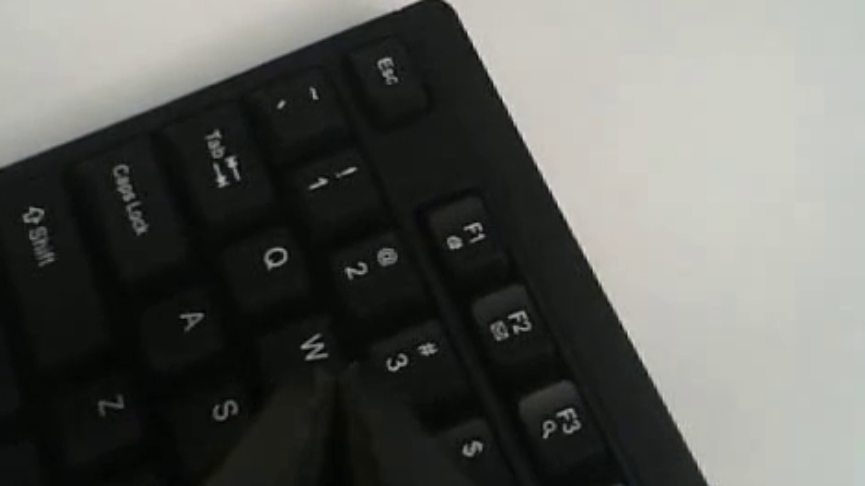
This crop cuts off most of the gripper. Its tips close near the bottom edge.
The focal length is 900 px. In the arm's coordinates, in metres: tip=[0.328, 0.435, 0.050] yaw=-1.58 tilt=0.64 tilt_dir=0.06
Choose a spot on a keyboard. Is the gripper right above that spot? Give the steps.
Keyboard: at (69, 326)
Spot straight below the gripper: (338, 481)
Gap right in the picture ≈ -0.050 m
Gap up in the picture ≈ 0.027 m
Picture right, in the arm's axes = (cos(yaw), sin(yaw)) = (cos(-1.58), sin(-1.58)) = (-0.009, -1.000)
Picture up, in the arm's axes = (-sin(yaw), cos(yaw)) = (1.000, -0.009)
Move = gap right · picture right + gap up · picture up = -0.050 · (-0.009, -1.000) + 0.027 · (1.000, -0.009) = (0.027, 0.050) m
New position = tip + move = (0.328, 0.435) + (0.027, 0.050) = (0.355, 0.485) m
Distance to move = √(0.027² + 0.050²) = 0.057 m
Lined up (within 0.02 m)? 0.057 ≥ 0.02, so no
